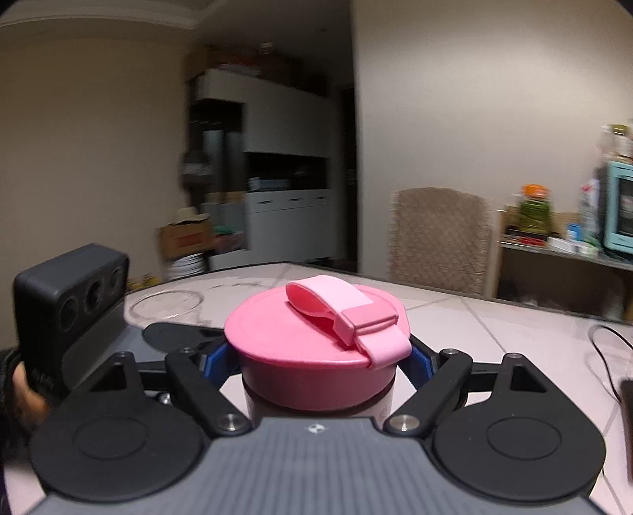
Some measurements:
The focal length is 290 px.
the point at (106, 183)/the point at (168, 133) farther from lens - The point at (168, 133).
the point at (230, 216)/the point at (383, 148) farther from lens - The point at (230, 216).
the point at (250, 127)/the point at (241, 344) farther from lens - The point at (250, 127).
the point at (383, 148) distance from the point at (241, 344) - 1.42 m.
range to the point at (323, 105) - 2.87 m.
the point at (323, 105) ↔ the point at (230, 216) distance - 1.59 m.
